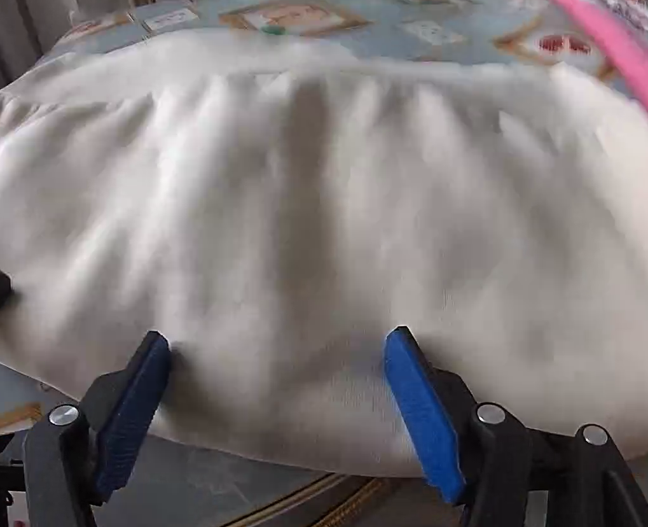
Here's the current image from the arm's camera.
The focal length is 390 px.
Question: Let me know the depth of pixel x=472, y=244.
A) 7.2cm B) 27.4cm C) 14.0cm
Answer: C

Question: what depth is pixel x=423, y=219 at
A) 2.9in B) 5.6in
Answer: B

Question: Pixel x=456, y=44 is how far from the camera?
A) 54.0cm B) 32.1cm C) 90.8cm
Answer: B

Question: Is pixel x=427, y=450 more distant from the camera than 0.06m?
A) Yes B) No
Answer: A

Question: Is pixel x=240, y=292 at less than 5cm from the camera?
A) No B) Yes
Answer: A

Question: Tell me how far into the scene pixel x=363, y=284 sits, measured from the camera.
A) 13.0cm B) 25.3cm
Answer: A

